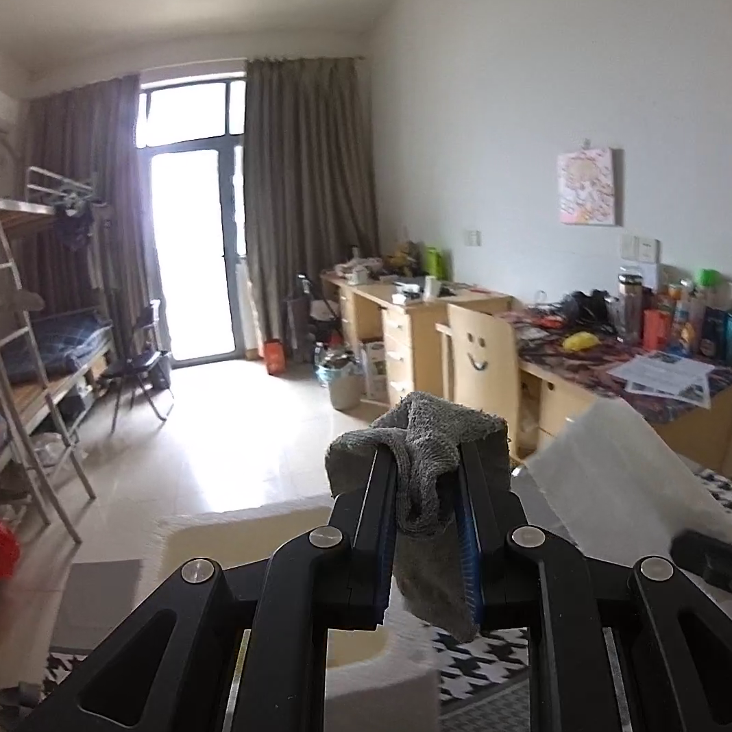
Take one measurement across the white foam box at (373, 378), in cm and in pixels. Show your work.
Actual span ≈ 37.0 cm
Endpoints: (372, 341), (375, 400)
Apparent span = √((375 − 372)² + (400 − 341)²) = 59 px
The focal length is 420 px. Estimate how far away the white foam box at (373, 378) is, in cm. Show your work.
Distance = focal length × actual span / apparent span = 420 × 37.0 / 59 = 263.4 cm
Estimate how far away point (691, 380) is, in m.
0.892
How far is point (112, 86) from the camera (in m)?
2.354
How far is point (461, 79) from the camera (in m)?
2.095
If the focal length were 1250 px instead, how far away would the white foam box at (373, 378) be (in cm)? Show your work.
Distance = focal length × actual span / apparent span = 1250 × 37.0 / 59 = 783.9 cm
